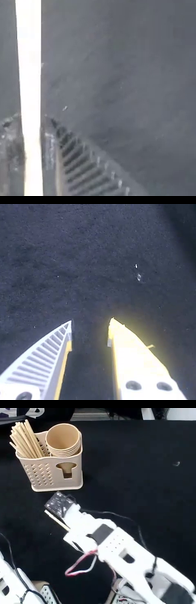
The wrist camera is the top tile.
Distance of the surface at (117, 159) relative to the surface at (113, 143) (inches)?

0.4in

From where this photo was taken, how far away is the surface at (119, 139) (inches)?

7.1in

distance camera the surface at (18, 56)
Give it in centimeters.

16.8cm

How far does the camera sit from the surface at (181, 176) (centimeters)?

18.9cm

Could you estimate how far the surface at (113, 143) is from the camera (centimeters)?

18.1cm

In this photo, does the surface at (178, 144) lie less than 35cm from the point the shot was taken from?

yes

